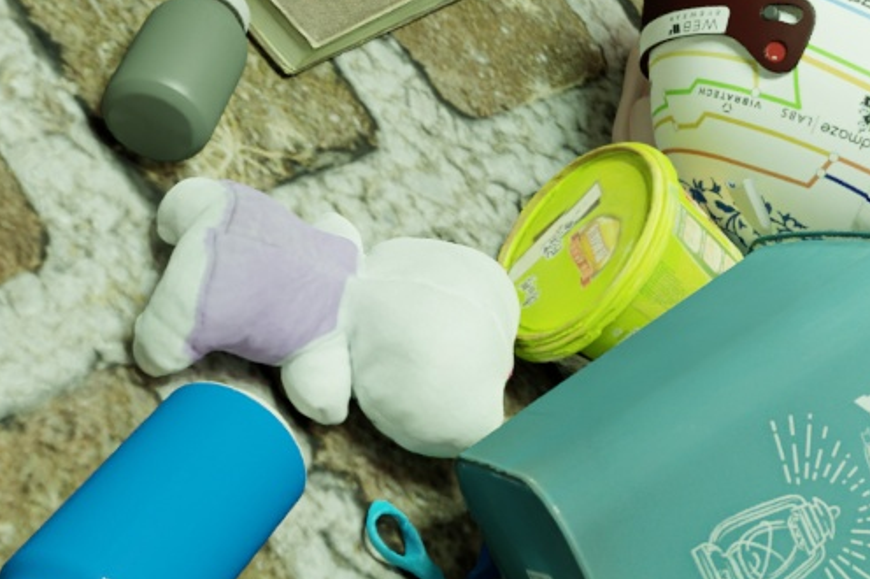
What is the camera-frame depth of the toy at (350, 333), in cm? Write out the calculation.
Edge pixels: (160, 277), (511, 374)
Physical span across the line of sight: about 19.4 cm
Span in the image = sqrt((511 - 160)^2 + (374 - 277)^2) = 364 px
Focal length: about 1610 px
Distance from the camera = focal length * physical span / span in the image = 1610 * 19.4 / 364 = 85.8 cm
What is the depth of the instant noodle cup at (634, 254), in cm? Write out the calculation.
Edge pixels: (516, 354), (712, 220)
Physical span across the line of sight: about 14.3 cm
Span in the image = sqrt((712 - 516)^2 + (354 - 220)^2) = 237 px
Distance from the camera = focal length * physical span / span in the image = 1610 * 14.3 / 237 = 97.1 cm
